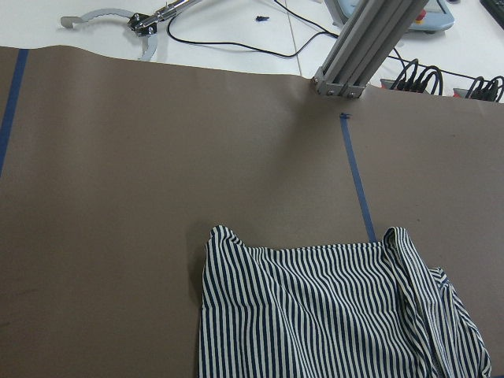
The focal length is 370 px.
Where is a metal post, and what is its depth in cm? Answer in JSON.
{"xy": [353, 54], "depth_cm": 45.2}
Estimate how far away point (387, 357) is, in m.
0.363
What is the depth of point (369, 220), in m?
0.442
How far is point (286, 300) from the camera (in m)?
0.360
